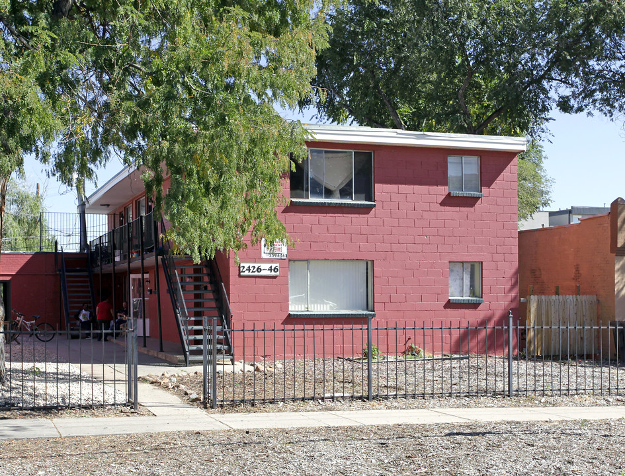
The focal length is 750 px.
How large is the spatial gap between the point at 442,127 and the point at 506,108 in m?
3.55

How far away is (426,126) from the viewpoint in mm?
37156

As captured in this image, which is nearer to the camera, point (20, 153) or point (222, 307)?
point (20, 153)

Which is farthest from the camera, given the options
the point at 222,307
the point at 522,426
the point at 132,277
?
the point at 132,277

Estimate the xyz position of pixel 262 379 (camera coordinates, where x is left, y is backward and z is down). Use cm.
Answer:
(99, -1491, 279)

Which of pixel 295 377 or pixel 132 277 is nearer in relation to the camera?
pixel 295 377

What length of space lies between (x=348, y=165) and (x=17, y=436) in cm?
1168

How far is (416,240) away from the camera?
1947 centimetres

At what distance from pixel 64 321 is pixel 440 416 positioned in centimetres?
2358

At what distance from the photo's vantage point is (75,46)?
39.9 ft

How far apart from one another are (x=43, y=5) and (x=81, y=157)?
103 inches

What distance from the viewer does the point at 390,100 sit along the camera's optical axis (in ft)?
114

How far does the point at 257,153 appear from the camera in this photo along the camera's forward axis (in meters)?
12.7

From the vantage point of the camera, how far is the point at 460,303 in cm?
1966

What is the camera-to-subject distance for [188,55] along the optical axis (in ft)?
39.8

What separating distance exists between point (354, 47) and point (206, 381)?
79.1 ft

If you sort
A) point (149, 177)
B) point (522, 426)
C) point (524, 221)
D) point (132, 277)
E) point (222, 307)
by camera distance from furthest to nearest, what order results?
point (524, 221)
point (132, 277)
point (222, 307)
point (149, 177)
point (522, 426)

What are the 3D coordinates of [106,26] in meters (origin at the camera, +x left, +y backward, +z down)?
(3.65, -13.38, -3.76)

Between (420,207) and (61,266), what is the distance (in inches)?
671

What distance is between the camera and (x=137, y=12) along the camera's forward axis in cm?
1194

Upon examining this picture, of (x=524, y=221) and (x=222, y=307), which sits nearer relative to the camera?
(x=222, y=307)

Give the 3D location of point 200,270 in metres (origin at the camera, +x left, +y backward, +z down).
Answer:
(2.97, -19.89, 0.85)

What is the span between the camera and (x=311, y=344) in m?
18.6
